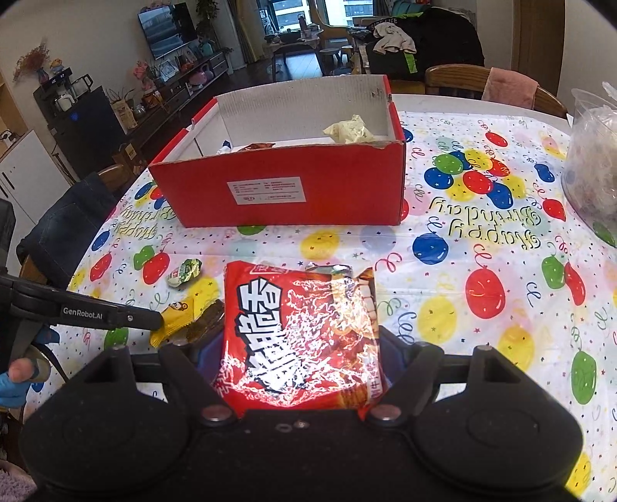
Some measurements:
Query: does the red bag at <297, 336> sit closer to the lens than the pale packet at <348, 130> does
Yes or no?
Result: Yes.
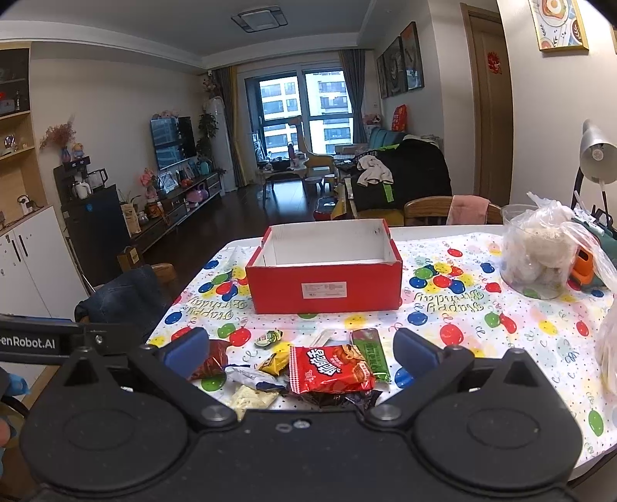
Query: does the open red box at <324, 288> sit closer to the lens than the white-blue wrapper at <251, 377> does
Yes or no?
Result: No.
